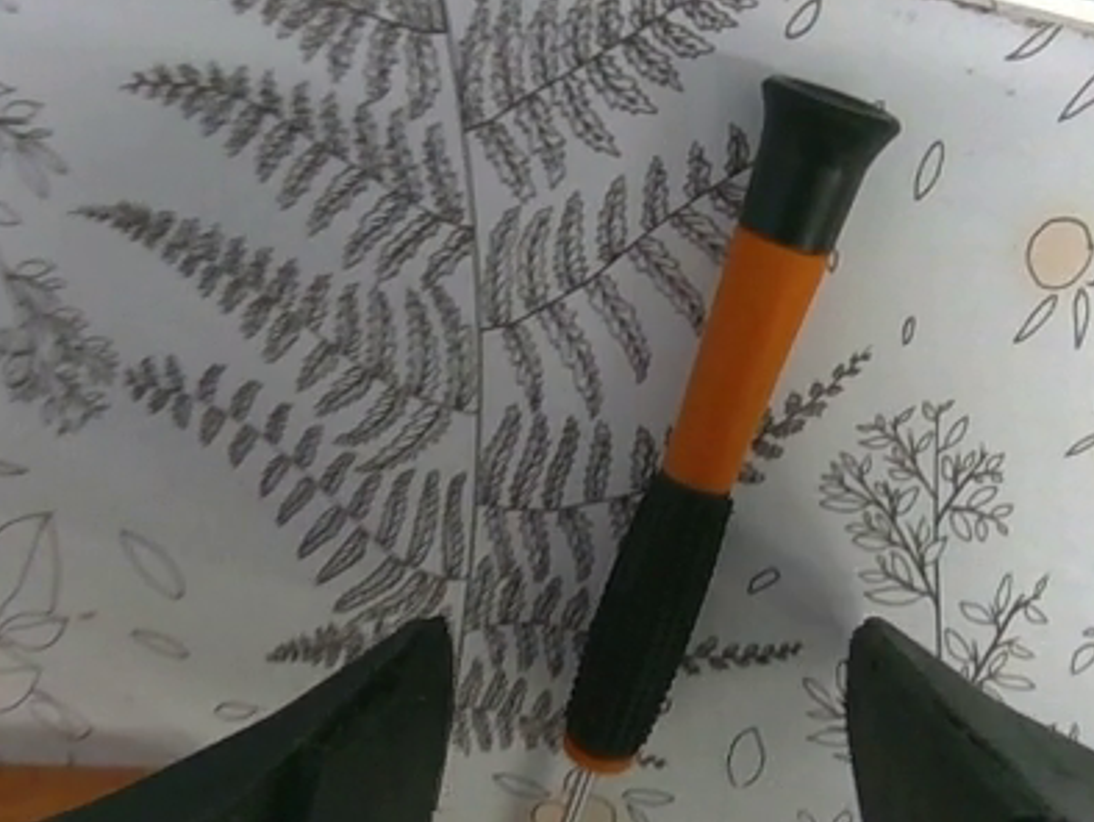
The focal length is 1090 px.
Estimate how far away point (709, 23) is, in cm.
12.6
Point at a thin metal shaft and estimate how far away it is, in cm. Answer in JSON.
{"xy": [581, 776], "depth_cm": 16.7}
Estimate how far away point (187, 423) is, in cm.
15.1
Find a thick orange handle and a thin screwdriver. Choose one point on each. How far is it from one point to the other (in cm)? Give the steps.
Thick orange handle: at (767, 290), depth ~ 12.5 cm
Thin screwdriver: at (823, 137), depth ~ 11.7 cm
Offset across the image ~ 1.6 cm
Depth offset = 12.5 - 11.7 = 0.8 cm
Straight-line distance = sqrt(offset across the image**2 + depth offset**2) = sqrt(1.6**2 + 0.8**2) = 1.8 cm
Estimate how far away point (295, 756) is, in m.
0.095
